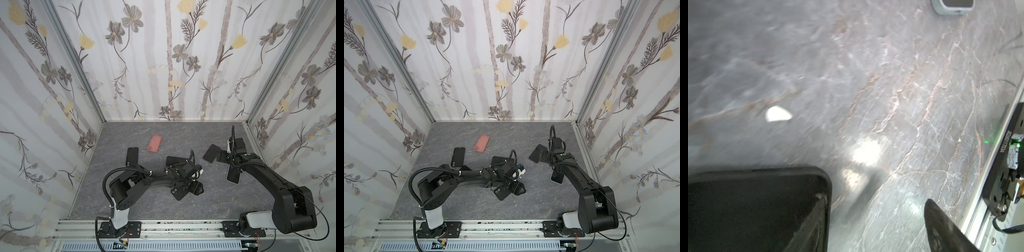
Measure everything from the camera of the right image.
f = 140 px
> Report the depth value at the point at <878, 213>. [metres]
0.12 m
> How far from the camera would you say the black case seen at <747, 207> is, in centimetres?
8 cm
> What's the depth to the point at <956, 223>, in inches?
6 in
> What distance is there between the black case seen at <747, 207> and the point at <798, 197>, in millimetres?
25 mm
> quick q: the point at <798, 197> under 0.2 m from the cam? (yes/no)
yes
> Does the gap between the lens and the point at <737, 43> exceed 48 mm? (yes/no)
yes
